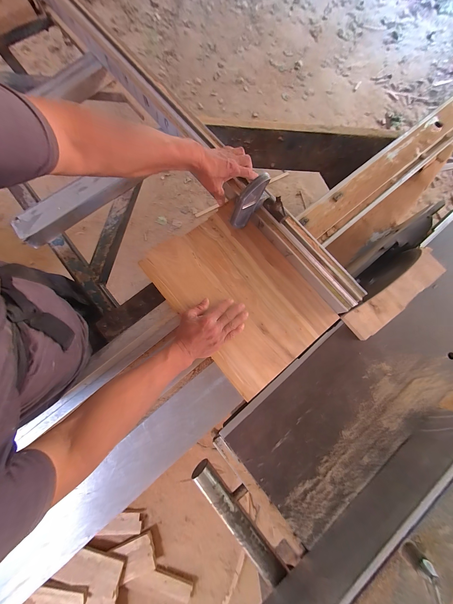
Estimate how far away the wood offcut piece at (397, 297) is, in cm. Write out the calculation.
Endpoints: (346, 326), (431, 249)
Actual span ≈ 29.4 cm
Span in pixels = √((431 - 346)² + (326 - 249)²) = 115 px
Focal length ≈ 190 px
Distance from the camera = focal length × actual span / span in pixels = 190 × 29.4 / 115 = 48.6 cm
